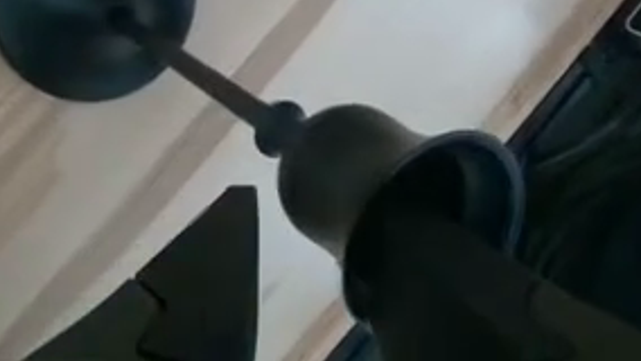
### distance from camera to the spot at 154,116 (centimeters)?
25.8 centimeters

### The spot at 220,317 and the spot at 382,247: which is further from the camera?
The spot at 382,247

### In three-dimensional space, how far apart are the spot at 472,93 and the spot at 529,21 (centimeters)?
4.3 centimeters

